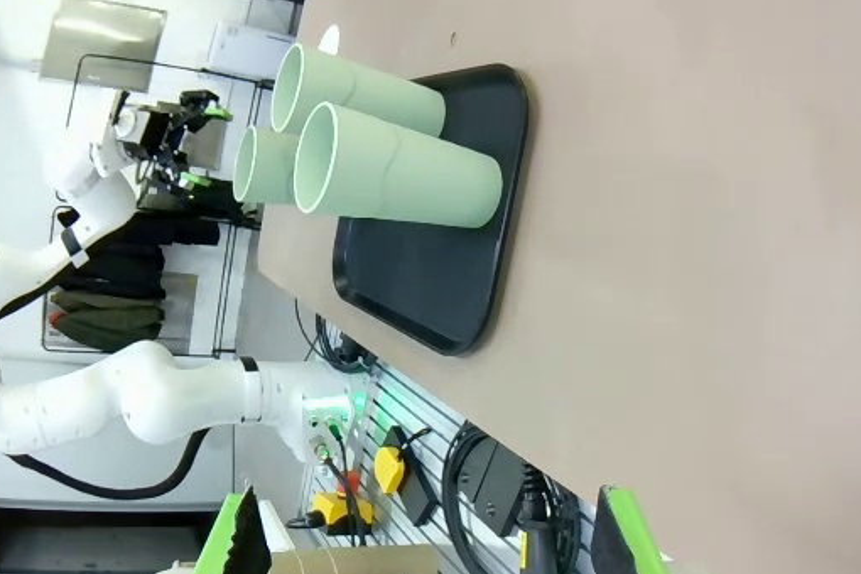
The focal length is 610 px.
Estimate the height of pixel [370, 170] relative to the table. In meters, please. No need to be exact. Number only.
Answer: 0.13
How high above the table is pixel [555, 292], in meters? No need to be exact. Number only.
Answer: 0.00
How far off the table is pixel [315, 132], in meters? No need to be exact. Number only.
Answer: 0.15
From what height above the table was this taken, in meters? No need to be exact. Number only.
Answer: 0.32
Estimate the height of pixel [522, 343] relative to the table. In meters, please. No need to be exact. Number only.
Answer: 0.00
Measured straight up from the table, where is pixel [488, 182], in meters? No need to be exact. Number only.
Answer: 0.02
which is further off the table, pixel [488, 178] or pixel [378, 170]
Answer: pixel [378, 170]
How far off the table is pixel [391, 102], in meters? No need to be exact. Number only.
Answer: 0.06
